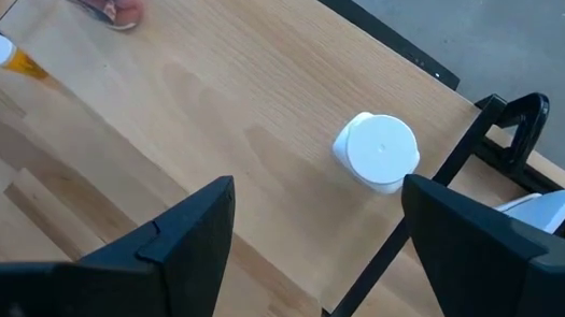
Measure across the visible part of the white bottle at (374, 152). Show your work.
True size ~ 4.0 cm
Opposite edges: (356, 175), (402, 121)
Size in the image = sqrt((402 - 356)**2 + (175 - 121)**2) = 71 px
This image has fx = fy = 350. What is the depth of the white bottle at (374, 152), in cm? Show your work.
Depth = focal length * true size / size in the image = 350 * 4.0 / 71 = 19.7 cm
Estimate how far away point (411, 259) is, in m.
0.399
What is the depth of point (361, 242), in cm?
26.7
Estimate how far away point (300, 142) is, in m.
0.281
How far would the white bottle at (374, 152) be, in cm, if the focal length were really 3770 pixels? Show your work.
Depth = focal length * true size / size in the image = 3770 * 4.0 / 71 = 212.4 cm
